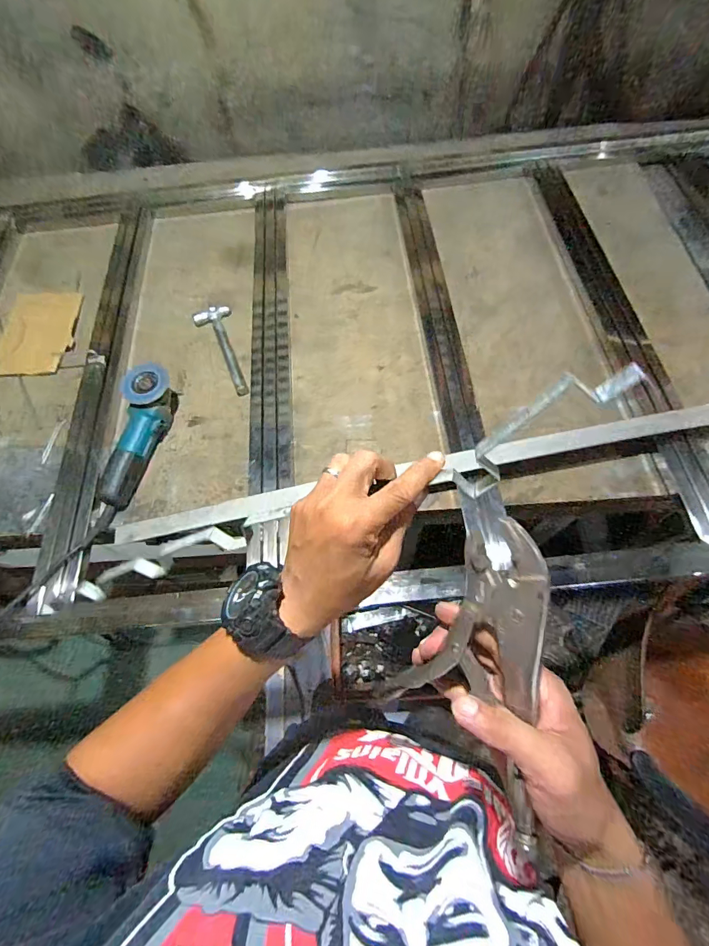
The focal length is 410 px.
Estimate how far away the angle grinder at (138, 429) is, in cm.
82.6
